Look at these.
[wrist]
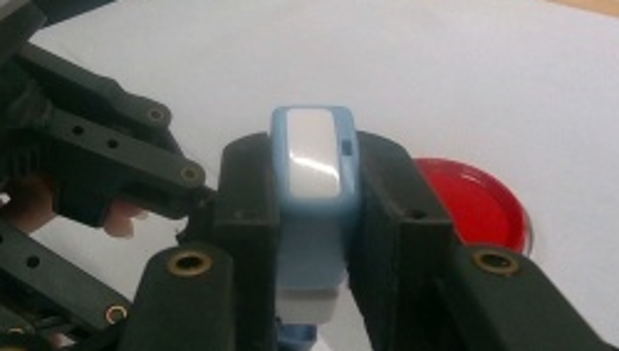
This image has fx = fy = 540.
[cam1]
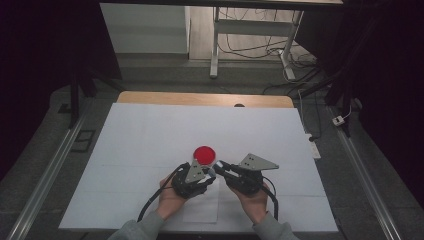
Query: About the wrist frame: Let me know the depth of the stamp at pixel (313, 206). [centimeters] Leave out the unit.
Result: 8.8
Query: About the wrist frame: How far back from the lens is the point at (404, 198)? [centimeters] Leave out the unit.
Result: 8.2
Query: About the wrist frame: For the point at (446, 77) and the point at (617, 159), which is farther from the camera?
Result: point at (446, 77)
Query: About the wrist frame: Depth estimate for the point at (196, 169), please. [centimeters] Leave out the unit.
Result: 15.0
